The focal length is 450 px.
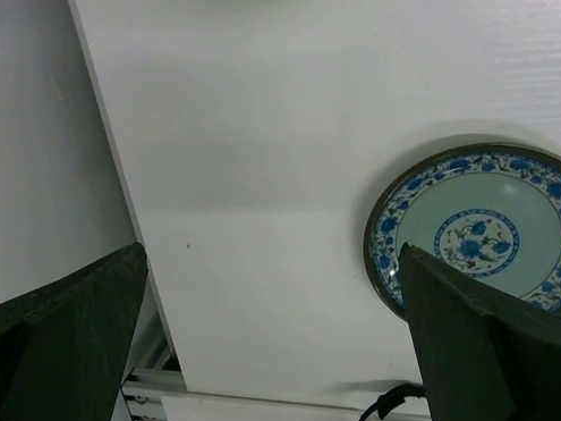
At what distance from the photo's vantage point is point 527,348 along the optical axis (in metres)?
0.07

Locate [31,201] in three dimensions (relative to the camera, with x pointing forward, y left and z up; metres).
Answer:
(0.344, 0.192, 0.007)

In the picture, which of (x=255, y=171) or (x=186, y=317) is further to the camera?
(x=186, y=317)

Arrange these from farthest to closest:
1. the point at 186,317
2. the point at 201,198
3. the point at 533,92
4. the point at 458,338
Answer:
the point at 186,317 → the point at 201,198 → the point at 533,92 → the point at 458,338

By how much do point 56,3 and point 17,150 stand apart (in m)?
0.12

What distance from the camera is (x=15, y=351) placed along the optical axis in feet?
0.27

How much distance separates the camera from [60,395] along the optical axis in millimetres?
97

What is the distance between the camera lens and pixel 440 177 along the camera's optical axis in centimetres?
27.5

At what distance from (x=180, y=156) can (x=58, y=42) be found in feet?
0.48

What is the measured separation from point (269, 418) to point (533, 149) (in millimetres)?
323

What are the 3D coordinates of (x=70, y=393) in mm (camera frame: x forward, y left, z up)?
(101, 47, -41)

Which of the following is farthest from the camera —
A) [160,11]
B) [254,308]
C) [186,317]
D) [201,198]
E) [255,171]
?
[186,317]

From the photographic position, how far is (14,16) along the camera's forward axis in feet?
1.04

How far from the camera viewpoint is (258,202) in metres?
0.32

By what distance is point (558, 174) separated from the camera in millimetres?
255

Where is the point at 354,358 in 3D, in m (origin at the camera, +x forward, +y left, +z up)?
(0.367, -0.061, -0.122)

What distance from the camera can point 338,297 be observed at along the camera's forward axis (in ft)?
1.13

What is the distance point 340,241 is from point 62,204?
0.23m

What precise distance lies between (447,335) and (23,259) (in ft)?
1.09

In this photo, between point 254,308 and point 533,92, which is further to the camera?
point 254,308

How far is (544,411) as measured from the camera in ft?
0.21

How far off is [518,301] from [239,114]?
23.0cm
